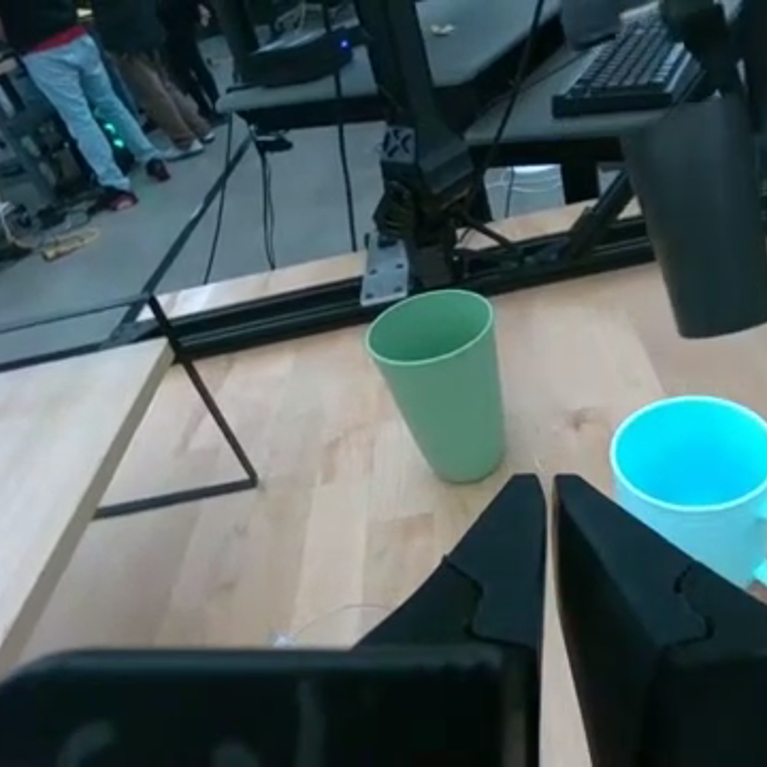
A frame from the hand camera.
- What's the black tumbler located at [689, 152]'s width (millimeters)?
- Approximately 64 millimeters
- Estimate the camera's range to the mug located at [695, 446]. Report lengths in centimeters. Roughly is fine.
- Approximately 40 centimeters
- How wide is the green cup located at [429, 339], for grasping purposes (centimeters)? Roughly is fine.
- Approximately 7 centimeters
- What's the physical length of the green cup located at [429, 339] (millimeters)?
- Approximately 135 millimeters
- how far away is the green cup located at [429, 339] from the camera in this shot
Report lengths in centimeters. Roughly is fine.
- Approximately 49 centimeters
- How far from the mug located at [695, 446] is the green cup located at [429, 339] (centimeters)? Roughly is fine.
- Approximately 20 centimeters
